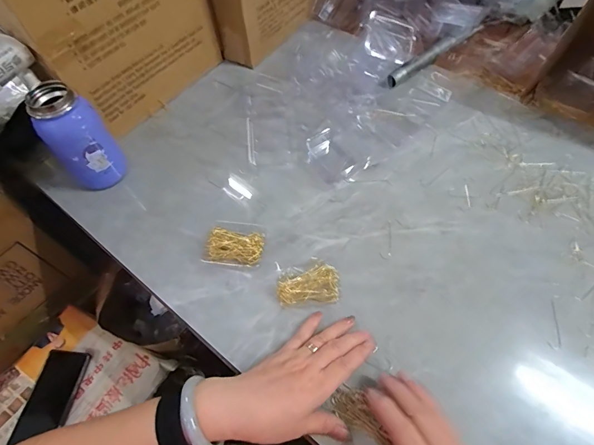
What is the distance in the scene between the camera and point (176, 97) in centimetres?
64.5

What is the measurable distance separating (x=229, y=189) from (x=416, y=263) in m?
0.275

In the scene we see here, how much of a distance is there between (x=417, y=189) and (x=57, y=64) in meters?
0.516

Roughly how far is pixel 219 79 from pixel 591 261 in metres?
0.647

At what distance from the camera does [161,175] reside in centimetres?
55.1

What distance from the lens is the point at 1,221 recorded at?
571 mm

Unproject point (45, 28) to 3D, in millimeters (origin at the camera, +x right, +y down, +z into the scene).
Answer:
(-306, -237, 435)

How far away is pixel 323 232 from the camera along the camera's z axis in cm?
47.3

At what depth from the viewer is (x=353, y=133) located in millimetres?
560

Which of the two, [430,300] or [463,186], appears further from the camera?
[463,186]

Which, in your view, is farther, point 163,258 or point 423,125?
point 423,125

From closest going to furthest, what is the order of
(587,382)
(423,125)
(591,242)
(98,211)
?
(587,382)
(591,242)
(98,211)
(423,125)

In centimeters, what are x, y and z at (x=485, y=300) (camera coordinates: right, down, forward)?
(21.5, 8.9, 40.6)

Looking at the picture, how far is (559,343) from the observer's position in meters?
0.382

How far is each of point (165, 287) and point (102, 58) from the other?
34.5cm

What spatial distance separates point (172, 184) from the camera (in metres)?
0.541

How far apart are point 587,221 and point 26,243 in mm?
870

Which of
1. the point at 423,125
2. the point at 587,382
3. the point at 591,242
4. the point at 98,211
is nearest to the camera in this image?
the point at 587,382

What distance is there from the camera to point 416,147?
0.548 m

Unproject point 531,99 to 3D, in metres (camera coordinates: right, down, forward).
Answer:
(0.393, -0.206, 0.598)

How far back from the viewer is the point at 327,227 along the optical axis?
479 millimetres

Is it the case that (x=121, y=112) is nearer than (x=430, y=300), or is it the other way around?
(x=430, y=300)

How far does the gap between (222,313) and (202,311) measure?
0.024 m
